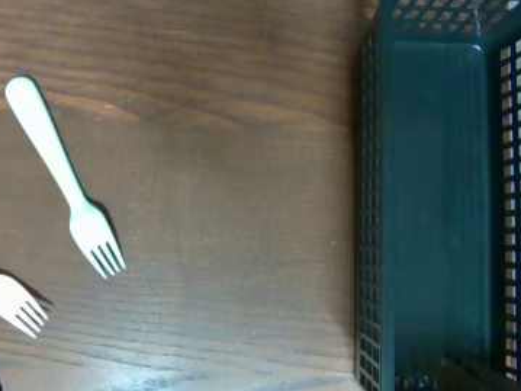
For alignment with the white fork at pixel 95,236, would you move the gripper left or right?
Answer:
Left
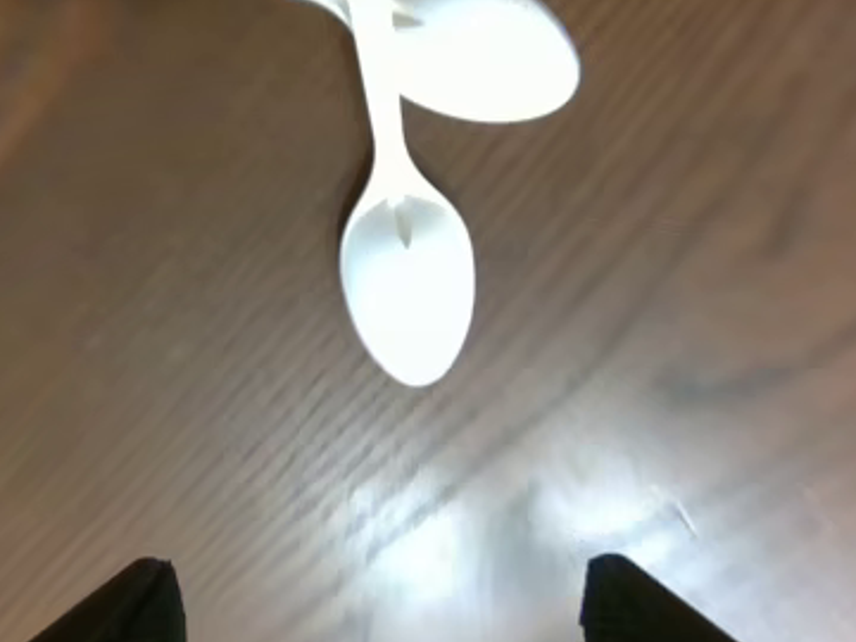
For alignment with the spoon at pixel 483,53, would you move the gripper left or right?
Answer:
Right
